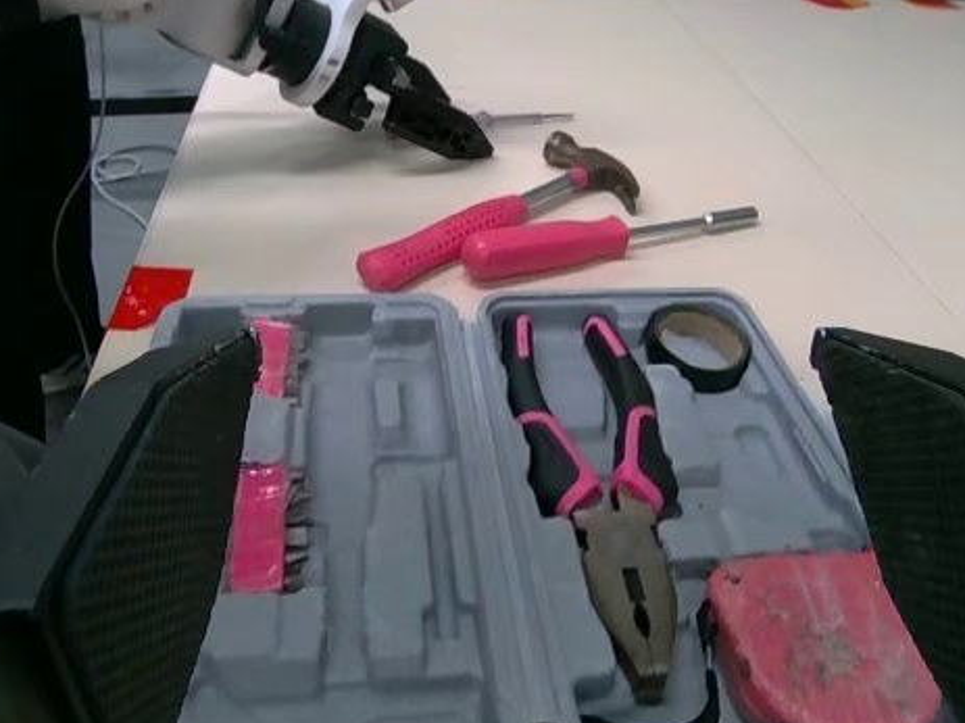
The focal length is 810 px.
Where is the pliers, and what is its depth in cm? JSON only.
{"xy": [626, 567], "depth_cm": 24.6}
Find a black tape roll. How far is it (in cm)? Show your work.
Location: (705, 323)
Endpoints: (651, 316), (742, 372)
Apparent size = √((742 − 651)² + (372 − 316)²) = 107 px
True size ≈ 4.3 cm
Distance = focal length × true size / apparent size = 810 × 4.3 / 107 = 32.6 cm
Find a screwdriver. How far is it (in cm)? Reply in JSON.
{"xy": [511, 251], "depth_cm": 38.3}
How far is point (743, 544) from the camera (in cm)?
25.8
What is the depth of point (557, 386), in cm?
31.2
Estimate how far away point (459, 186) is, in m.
0.452
